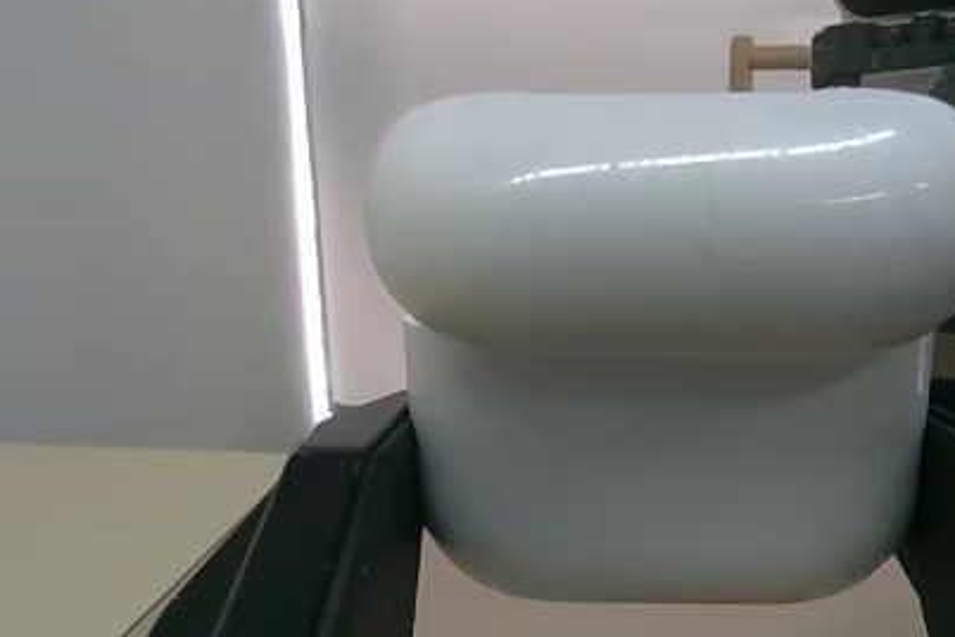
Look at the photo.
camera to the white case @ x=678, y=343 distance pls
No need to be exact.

It's 8 centimetres away.

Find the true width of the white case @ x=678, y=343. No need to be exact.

Approximately 5 centimetres.

